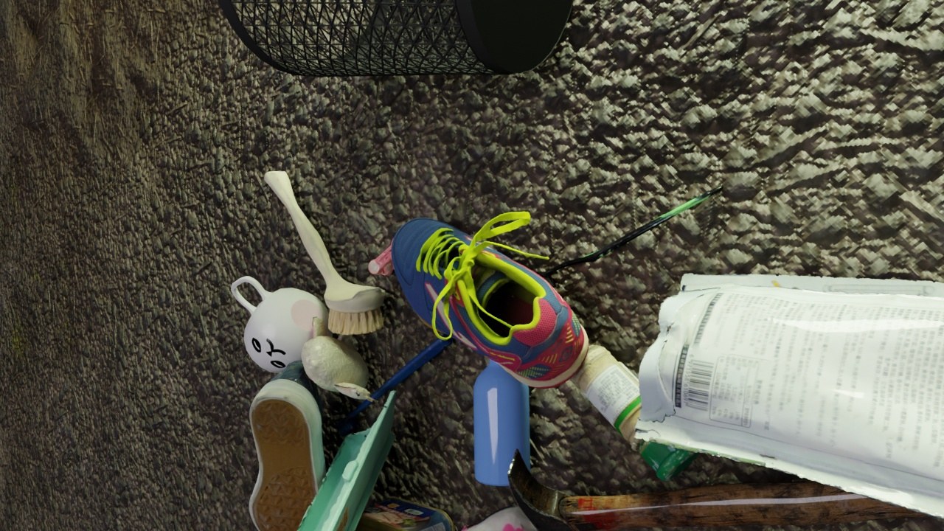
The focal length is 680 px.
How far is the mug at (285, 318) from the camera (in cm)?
73.4
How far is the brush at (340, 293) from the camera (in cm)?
74.7
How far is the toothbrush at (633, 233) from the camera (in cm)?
53.7
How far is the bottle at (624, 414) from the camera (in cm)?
50.9
